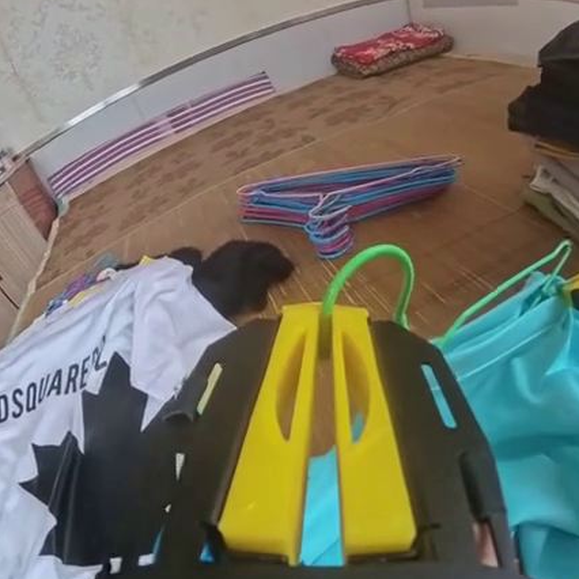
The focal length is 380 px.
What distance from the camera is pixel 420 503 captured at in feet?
0.20

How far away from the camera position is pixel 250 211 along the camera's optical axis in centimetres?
95.0

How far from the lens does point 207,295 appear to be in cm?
69.6

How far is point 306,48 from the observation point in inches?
81.12

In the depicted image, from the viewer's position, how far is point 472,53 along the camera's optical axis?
174.1cm

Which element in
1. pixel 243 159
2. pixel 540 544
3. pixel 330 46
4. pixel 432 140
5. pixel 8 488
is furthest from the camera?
pixel 330 46

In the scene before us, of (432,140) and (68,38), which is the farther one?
(68,38)

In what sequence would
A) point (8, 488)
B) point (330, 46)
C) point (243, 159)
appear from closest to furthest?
point (8, 488), point (243, 159), point (330, 46)

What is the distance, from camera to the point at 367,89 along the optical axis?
5.487 ft

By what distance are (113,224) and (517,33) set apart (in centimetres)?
206.0

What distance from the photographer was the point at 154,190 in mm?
1511

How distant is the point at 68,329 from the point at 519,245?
86.9 centimetres

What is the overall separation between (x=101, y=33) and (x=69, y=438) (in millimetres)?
2073

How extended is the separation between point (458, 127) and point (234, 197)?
724mm

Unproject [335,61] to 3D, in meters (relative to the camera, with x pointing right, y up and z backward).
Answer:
(0.251, 1.379, -2.085)

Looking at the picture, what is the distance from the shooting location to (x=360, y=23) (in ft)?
6.79

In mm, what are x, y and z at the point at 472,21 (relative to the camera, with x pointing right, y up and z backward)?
(973, 1507, -1673)

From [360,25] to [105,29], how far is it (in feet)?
4.96

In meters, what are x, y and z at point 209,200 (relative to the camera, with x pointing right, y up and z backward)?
(-0.254, 0.282, -1.194)

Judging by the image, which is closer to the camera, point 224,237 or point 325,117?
point 224,237

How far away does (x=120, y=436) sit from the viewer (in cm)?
48.3

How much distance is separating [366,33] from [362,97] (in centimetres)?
92.5
